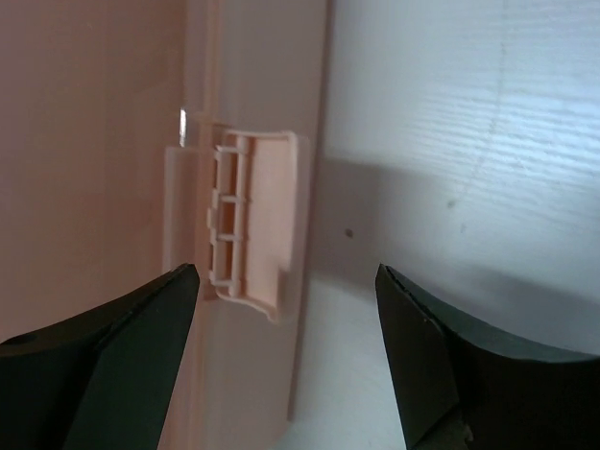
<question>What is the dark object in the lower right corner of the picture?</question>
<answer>A black gripper jaw</answer>
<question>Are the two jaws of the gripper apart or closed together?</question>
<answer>The two jaws of the gripper are apart.</answer>
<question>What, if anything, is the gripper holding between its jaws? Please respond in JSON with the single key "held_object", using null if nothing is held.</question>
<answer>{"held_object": null}</answer>
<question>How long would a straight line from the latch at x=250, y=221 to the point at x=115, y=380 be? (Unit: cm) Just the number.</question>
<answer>11.3</answer>
